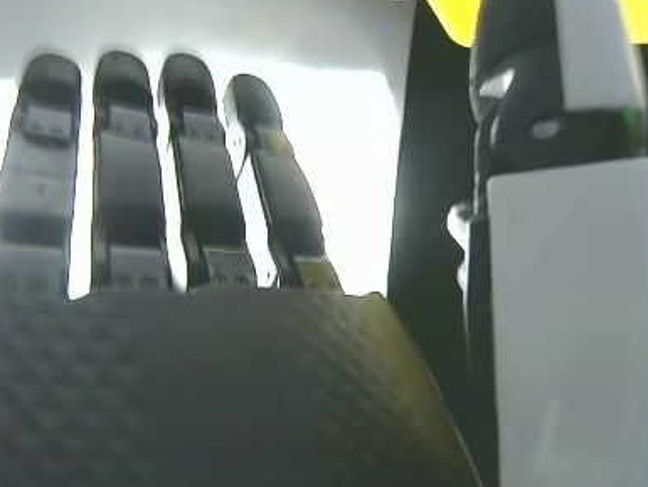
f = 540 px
### Depth estimate for the spot at pixel 430,37, please. No need to be exact. Answer in a sentence.
In this image, the depth of the spot at pixel 430,37 is roughly 22 in.

### What is the distance between the camera and the spot at pixel 248,56? No need to be exact. Answer in a sentence.
The distance from the camera to the spot at pixel 248,56 comes out to 17 in.

### distance from camera to the spot at pixel 290,7? No need to be exact. Answer in a sentence.
The spot at pixel 290,7 lies at roughly 18 in from the camera.

### I'd like to know the distance between the spot at pixel 421,172 and the spot at pixel 290,7. No need to be exact. Answer in a sentence.
The spot at pixel 421,172 and the spot at pixel 290,7 sit about 8 in from each other.

### Tell me the distance between the camera and the spot at pixel 424,226. No need to be exact. Answer in a sentence.
The scene depth at the spot at pixel 424,226 is 23 in.

### How far into the scene is the spot at pixel 448,4, counting from the camera? No need to be exact. Answer in a sentence.
From the viewpoint of this photo, the spot at pixel 448,4 is 14 in away.

